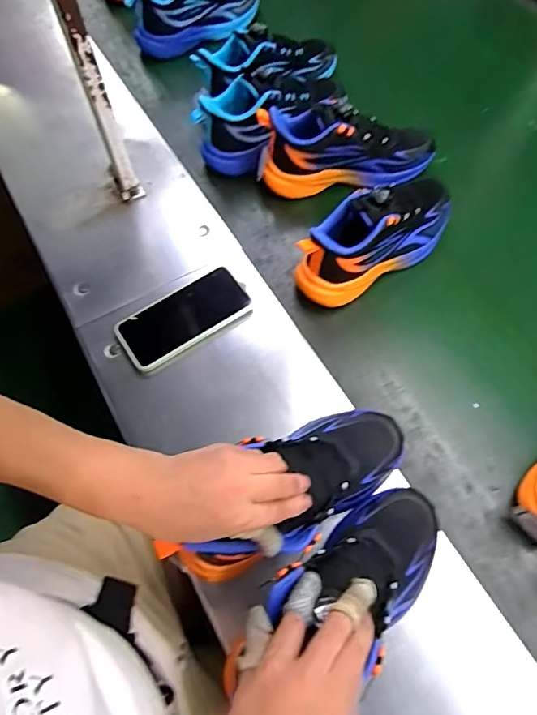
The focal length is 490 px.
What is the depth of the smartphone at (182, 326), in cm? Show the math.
Opposite edges: (125, 354), (239, 283)
Real span across the line of sight ≈ 16.5 cm
Span in the image = √((239 - 125)² + (354 - 283)²) = 134 px
Distance from the camera = focal length · real span / span in the image = 490 · 16.5 / 134 = 60.3 cm
